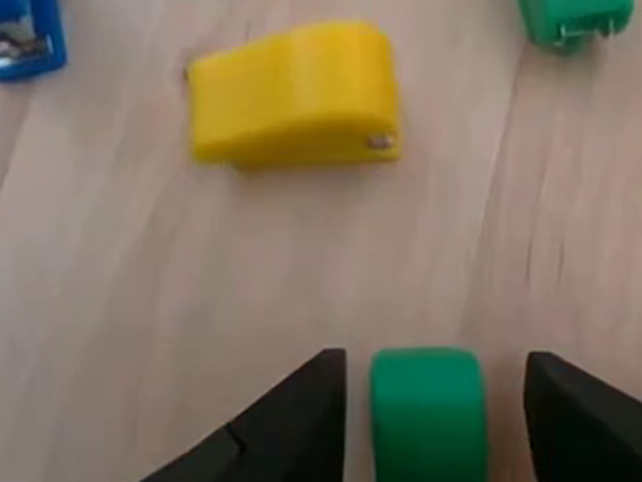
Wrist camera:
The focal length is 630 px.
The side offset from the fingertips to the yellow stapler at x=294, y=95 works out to 2.5 centimeters left.
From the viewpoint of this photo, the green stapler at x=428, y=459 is 9.4 centimeters away.
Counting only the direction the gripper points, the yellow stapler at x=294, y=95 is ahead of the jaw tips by 1.1 centimeters.
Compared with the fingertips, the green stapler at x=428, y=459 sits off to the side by 0.4 centimeters left.
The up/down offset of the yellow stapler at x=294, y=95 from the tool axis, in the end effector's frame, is 4.7 centimeters up.
